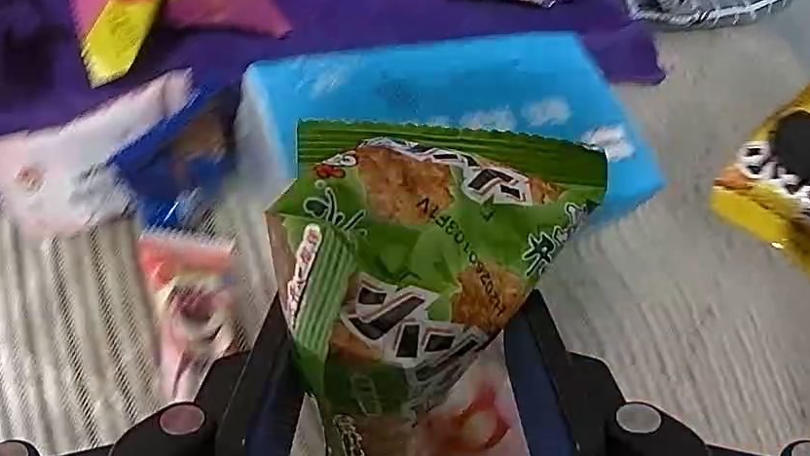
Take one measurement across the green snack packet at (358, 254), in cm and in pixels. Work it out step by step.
Real size ~ 4.1 cm
Opposite edges: (280, 197), (483, 347)
Apparent size = sqrt((483 - 280)**2 + (347 - 197)**2) = 252 px
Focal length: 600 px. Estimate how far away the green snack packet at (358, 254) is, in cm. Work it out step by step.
Distance = focal length * real size / apparent size = 600 * 4.1 / 252 = 9.8 cm
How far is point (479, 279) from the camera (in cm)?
9.1
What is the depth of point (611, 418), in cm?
7.4
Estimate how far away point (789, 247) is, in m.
0.173
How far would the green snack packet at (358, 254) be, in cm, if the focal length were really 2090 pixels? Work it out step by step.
Distance = focal length * real size / apparent size = 2090 * 4.1 / 252 = 34.0 cm
